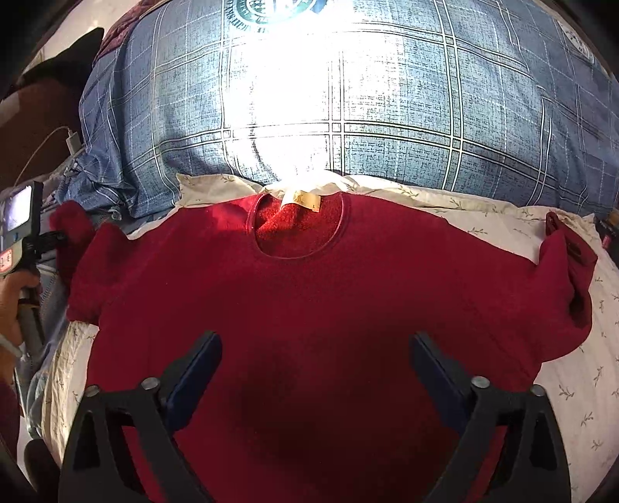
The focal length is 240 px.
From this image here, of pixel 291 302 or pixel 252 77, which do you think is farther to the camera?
pixel 252 77

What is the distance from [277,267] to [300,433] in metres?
0.126

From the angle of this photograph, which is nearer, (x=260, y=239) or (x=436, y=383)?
(x=436, y=383)

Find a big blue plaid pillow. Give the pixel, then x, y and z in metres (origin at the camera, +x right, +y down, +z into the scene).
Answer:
(368, 101), at (0.068, -0.200, 0.238)

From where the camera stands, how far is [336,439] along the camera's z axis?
0.104m

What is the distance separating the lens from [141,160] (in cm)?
31.8

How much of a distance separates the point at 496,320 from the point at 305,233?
0.600 feet

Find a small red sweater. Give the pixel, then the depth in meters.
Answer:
[310, 302], 0.165 meters

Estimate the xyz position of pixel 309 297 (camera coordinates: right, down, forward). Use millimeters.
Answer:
(-2, 24, 167)

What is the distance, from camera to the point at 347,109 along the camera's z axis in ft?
0.813

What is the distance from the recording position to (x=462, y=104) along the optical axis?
207 millimetres

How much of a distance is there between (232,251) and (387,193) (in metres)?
0.188

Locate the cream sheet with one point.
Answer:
[580,387]

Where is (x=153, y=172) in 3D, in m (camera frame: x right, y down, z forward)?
(-0.281, -0.161, 0.328)

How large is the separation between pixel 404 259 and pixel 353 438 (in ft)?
0.465

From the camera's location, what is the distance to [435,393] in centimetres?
7.8

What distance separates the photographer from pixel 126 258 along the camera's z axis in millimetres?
216

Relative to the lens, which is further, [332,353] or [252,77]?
[252,77]

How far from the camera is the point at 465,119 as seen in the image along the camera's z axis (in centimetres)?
21.6

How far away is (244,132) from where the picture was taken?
27.8cm
